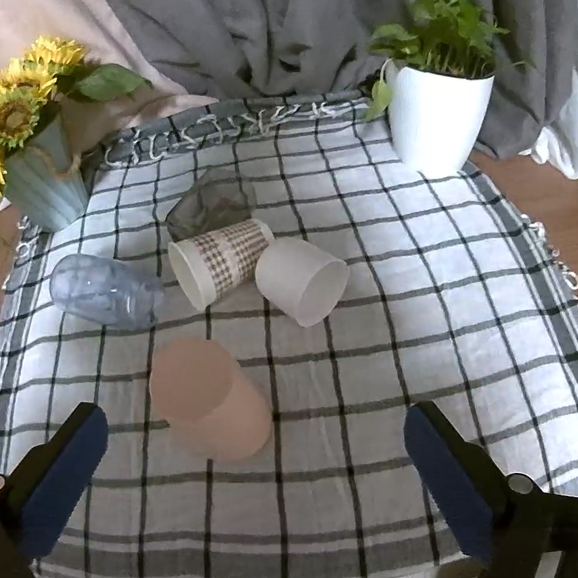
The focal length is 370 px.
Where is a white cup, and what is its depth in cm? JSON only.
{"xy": [301, 280], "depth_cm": 30.4}
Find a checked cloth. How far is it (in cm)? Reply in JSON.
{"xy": [370, 397], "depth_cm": 30.1}
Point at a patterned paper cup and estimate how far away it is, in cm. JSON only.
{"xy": [219, 261], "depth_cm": 33.7}
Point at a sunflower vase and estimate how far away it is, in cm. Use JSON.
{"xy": [45, 175], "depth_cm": 42.5}
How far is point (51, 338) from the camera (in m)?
0.39
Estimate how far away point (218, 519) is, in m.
0.26
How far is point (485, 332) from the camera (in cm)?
31.0
